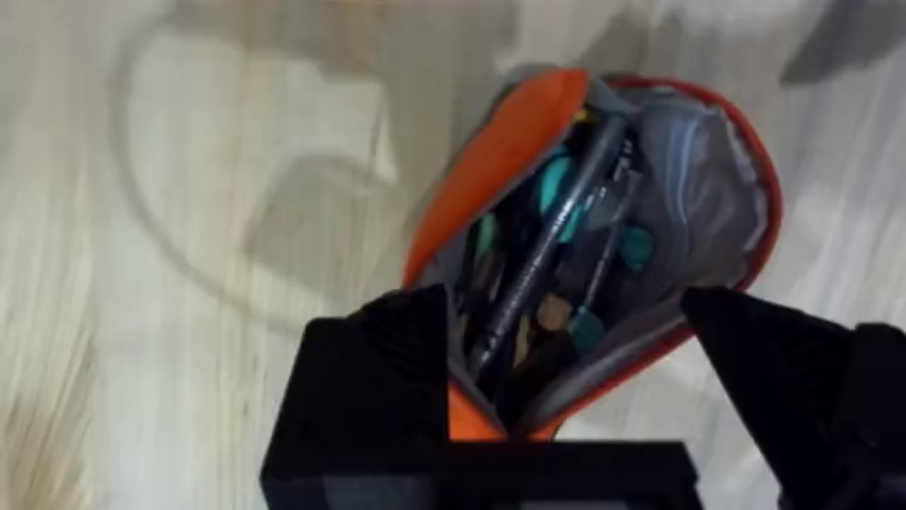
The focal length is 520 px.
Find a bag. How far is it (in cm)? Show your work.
Pixel: (687, 220)
Edge pixels: (486, 124), (656, 359)
Span in the image = sqrt((656 - 486)^2 + (359 - 124)^2) = 290 px
Physical span: about 12.9 cm
Distance from the camera = focal length * physical span / span in the image = 520 * 12.9 / 290 = 23.1 cm
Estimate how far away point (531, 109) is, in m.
0.219
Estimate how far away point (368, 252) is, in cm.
28.5
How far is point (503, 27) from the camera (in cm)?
26.0
